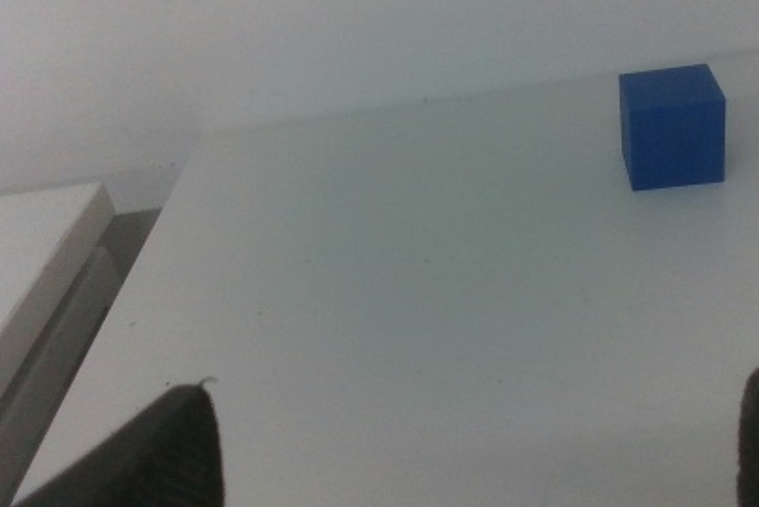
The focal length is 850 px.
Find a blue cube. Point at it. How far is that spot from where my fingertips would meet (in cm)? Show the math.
Where the fingertips would meet: pixel (479, 443), depth ≈ 11.9 cm
Blue cube: pixel (671, 98), depth ≈ 44.6 cm
Ahead = object depth − fingertip depth = 44.6 − 11.9 = 32.7 cm
Right of the fingertips ≈ 11.1 cm
Down from the fingertips ≈ -9.5 cm
Total distance = √(ahead² + right² + down²) = √(32.7² + 11.1² + (-9.5)²) = 35.8 cm
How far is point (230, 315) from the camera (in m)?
0.442
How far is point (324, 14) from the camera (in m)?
0.592
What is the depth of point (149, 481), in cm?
9.5
